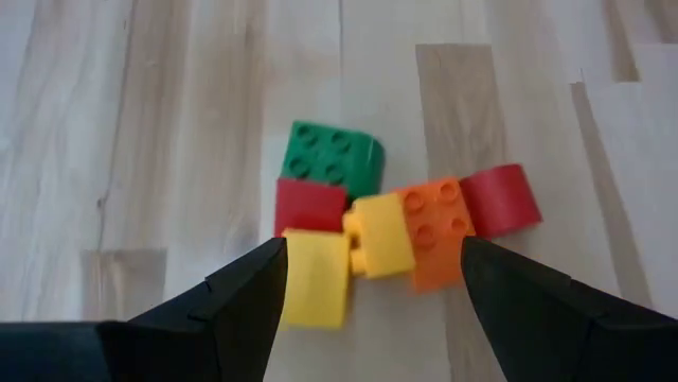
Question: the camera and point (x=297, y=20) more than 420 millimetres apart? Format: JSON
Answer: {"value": false}

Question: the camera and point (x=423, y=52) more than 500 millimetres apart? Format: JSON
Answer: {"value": false}

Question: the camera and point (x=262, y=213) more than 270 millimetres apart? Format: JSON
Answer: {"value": false}

